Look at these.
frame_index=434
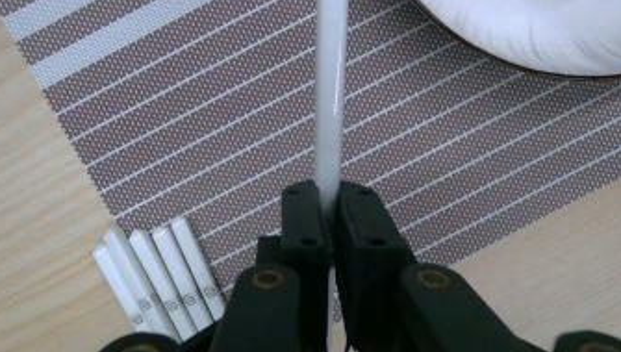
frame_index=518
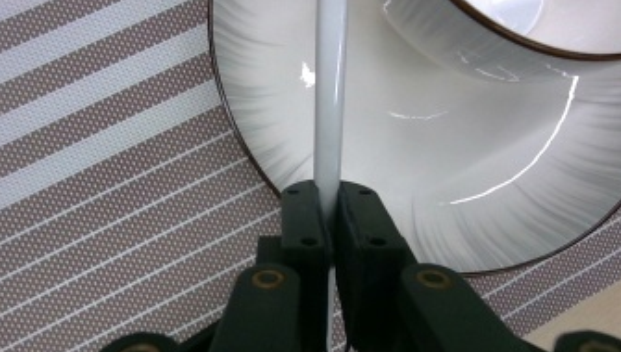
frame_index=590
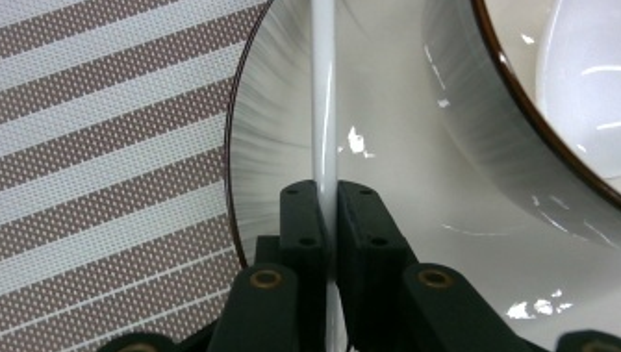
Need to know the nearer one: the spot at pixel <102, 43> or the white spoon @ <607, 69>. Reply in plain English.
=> Of the spot at pixel <102, 43> and the white spoon @ <607, 69>, the camera is closer to the white spoon @ <607, 69>.
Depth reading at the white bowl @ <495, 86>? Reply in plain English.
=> The distance between the lens and the white bowl @ <495, 86> is 73 mm.
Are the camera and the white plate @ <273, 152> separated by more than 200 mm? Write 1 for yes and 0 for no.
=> 0
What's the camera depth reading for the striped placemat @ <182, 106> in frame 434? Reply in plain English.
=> The z-distance from the camera to the striped placemat @ <182, 106> in frame 434 is 174 mm.
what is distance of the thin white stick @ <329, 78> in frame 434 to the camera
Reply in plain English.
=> Relative to the camera, the thin white stick @ <329, 78> in frame 434 sits at a depth of 86 mm.
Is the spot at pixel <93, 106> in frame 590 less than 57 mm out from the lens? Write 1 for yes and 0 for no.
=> 0
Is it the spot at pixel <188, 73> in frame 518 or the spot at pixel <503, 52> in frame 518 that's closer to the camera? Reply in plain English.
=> Measured from the camera, the closer of the spot at pixel <188, 73> in frame 518 and the spot at pixel <503, 52> in frame 518 is the spot at pixel <503, 52> in frame 518.
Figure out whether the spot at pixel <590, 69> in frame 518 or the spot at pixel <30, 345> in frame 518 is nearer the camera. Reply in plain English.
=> Of the spot at pixel <30, 345> in frame 518 and the spot at pixel <590, 69> in frame 518, the lower depth value goes to the spot at pixel <590, 69> in frame 518.
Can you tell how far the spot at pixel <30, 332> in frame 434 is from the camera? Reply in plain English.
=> The camera sees the spot at pixel <30, 332> in frame 434 at a depth of 174 mm.
